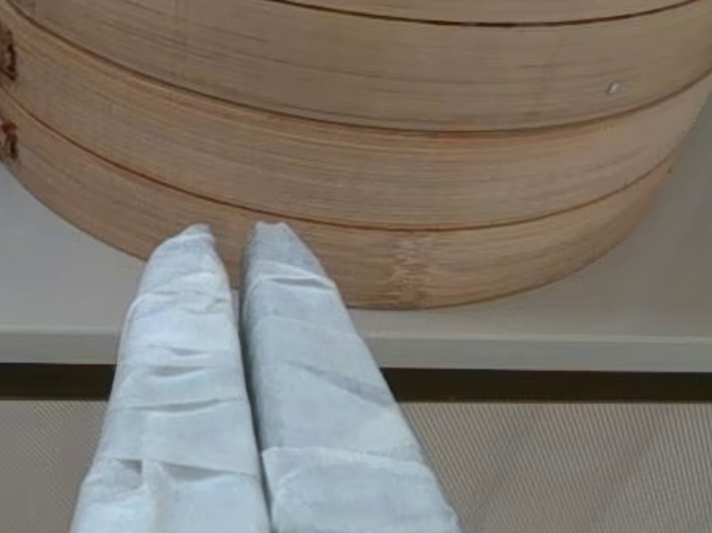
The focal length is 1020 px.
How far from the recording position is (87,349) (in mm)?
305

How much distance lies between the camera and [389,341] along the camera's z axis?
0.335 m

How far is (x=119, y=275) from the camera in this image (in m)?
0.321

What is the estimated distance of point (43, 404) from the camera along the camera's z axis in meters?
0.312

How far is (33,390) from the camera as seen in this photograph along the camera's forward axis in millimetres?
312
